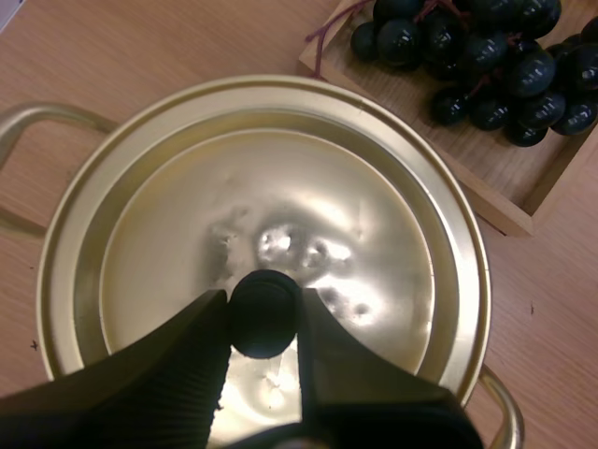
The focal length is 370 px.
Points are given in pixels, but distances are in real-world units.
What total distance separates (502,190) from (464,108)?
5.7 centimetres

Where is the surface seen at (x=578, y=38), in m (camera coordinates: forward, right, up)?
(0.187, 0.141, 0.096)

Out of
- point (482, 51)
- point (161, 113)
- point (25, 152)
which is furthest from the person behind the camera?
point (25, 152)

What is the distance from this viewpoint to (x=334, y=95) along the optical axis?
0.454 feet

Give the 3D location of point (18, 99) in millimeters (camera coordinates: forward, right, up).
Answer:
(204, -163, 70)

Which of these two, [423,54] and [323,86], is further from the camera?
[423,54]

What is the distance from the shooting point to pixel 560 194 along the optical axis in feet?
0.655

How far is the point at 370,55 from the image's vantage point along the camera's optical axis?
0.188 metres

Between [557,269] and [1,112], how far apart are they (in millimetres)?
341

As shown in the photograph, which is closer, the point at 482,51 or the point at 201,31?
the point at 482,51

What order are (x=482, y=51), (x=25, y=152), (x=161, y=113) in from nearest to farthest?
(x=161, y=113), (x=482, y=51), (x=25, y=152)

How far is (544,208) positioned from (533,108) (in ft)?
0.188

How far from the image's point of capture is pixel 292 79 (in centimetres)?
13.6

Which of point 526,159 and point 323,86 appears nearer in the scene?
point 323,86

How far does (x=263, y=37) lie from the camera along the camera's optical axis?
0.698ft

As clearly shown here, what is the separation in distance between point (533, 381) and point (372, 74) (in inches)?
8.28

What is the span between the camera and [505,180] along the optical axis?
213mm

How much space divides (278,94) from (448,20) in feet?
0.322

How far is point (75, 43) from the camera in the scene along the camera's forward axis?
0.675 feet

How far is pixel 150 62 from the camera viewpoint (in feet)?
0.684

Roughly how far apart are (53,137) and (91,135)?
0.021 metres

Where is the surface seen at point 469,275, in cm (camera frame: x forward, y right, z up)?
(14.3, 6.5, -2.1)

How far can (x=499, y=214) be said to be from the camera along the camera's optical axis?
0.202m
